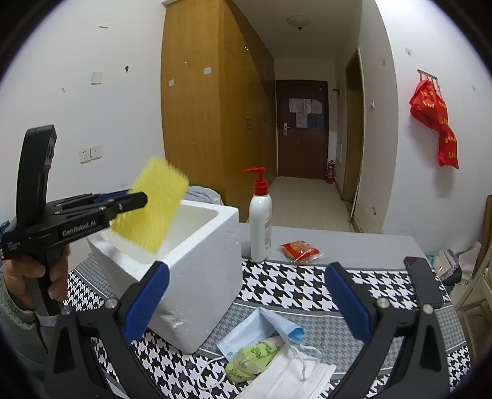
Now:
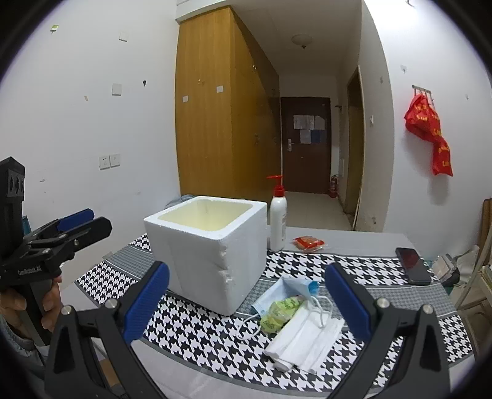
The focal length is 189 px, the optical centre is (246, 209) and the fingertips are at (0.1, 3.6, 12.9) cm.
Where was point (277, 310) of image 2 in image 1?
[244, 361]
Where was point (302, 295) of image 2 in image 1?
[282, 337]
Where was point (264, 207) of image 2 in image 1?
[233, 216]
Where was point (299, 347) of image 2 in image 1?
out of view
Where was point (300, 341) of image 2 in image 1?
[275, 396]
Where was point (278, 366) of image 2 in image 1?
out of view
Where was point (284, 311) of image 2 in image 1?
[253, 363]
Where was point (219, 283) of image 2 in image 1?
[168, 326]
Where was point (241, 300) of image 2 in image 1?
[205, 336]
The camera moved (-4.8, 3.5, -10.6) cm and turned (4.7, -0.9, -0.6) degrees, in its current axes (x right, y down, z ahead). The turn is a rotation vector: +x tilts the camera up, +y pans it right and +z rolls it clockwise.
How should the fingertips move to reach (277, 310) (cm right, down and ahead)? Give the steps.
In image 1: (244, 361)
Lens distortion: too large to triangulate
Estimated depth ~ 25.6 cm
Right of the camera ~ 4.8 cm
Down from the camera ~ 15.5 cm
From the fingertips = (right, down, depth) - fingertips = (4.8, 15.5, 25.6) - (0.1, 3.6, 12.9) = (4.7, 11.9, 12.7) cm
If I closed now, would that point be between the fingertips? no
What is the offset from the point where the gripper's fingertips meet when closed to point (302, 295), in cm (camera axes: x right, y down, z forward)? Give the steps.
In image 1: (282, 337)
Lens distortion: too large to triangulate
Estimated depth ~ 29.0 cm
Right of the camera ~ 9.6 cm
Down from the camera ~ 14.8 cm
From the fingertips = (right, down, depth) - fingertips = (9.6, 14.8, 29.0) - (0.1, 3.6, 12.9) = (9.5, 11.2, 16.1) cm
If I closed now, would that point be between the fingertips? no
